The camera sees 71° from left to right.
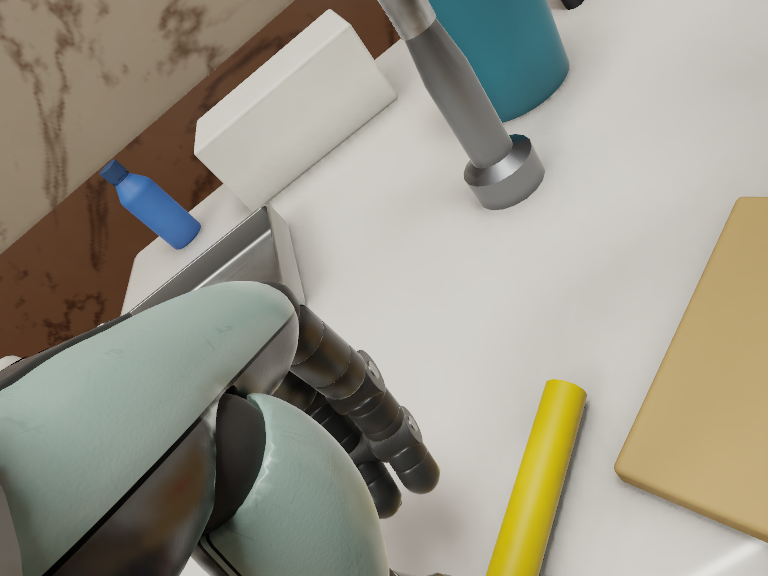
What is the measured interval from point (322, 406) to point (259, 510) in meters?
0.101

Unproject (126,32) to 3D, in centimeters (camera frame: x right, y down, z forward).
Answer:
(-38.8, -38.5, 81.5)

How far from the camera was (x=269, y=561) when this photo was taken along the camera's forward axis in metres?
0.085

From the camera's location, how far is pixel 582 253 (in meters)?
0.290

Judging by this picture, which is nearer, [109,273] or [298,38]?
[298,38]

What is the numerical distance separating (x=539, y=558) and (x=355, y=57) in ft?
1.547

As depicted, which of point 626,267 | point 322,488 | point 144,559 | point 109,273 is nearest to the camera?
point 144,559

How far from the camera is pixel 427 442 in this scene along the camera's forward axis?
271mm

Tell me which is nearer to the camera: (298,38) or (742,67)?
(742,67)

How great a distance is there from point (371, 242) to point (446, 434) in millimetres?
190

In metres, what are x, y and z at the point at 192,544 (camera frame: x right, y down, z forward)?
(-0.025, 0.034, 0.072)

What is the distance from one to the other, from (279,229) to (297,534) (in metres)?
0.413

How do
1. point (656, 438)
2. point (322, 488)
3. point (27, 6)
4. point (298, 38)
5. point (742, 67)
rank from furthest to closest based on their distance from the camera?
point (27, 6) → point (298, 38) → point (742, 67) → point (656, 438) → point (322, 488)

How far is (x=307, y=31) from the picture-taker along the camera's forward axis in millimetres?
586

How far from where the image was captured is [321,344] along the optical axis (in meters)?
0.151

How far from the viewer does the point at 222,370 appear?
0.091m

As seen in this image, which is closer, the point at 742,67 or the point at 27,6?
the point at 742,67

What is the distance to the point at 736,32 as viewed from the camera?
32.9 cm

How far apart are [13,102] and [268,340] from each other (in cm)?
94.8

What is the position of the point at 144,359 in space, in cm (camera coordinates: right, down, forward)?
(-3.5, 1.1, 7.9)

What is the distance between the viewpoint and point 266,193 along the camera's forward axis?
582 millimetres

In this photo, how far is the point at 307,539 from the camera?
0.087 metres
